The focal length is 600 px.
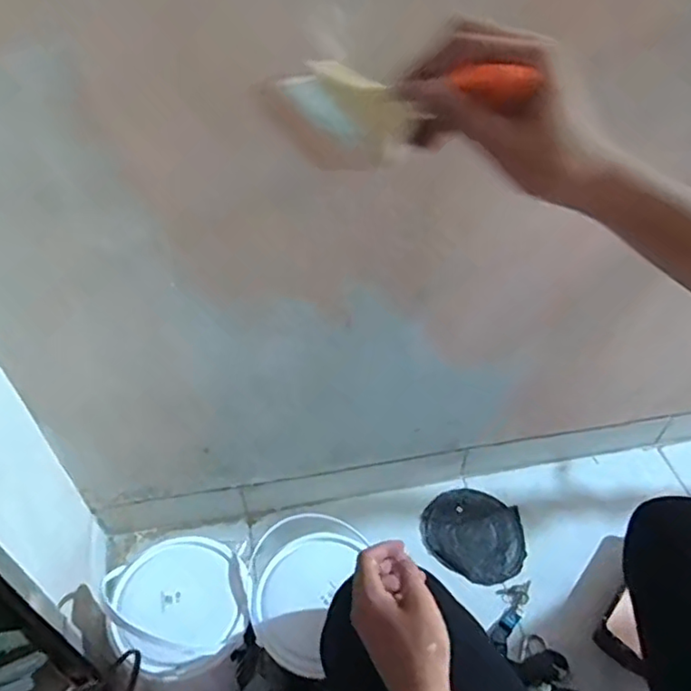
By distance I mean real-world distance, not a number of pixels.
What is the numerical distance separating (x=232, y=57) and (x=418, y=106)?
24.7 cm

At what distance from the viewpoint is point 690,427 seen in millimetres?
1168

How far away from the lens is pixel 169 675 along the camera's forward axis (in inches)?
27.95

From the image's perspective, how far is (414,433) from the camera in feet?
3.23

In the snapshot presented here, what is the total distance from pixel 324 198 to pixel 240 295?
15.6 cm

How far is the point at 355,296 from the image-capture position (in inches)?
29.31

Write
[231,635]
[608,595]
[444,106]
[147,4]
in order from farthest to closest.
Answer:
[608,595] → [231,635] → [147,4] → [444,106]

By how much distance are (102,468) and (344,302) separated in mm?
450

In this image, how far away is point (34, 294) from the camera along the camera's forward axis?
65.1 centimetres

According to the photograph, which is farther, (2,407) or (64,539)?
(64,539)

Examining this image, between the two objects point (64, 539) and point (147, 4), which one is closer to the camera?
point (147, 4)

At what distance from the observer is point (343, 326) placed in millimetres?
775

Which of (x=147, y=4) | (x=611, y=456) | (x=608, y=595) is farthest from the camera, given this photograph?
(x=611, y=456)

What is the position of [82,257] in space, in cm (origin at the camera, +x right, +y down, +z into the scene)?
(-28.0, -9.3, 63.9)

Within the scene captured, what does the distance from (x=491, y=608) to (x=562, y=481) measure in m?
0.29

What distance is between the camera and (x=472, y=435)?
1036 mm

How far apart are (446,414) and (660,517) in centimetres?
34.0

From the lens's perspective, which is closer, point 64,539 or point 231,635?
point 231,635

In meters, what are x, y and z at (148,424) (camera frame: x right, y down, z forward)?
(-0.274, 0.110, 0.831)

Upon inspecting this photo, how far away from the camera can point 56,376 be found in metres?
0.73

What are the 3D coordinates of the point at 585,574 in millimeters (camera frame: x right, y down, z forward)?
(384, 366, 958)

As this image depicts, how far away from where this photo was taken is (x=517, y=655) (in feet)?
2.90

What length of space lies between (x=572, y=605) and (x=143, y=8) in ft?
3.15
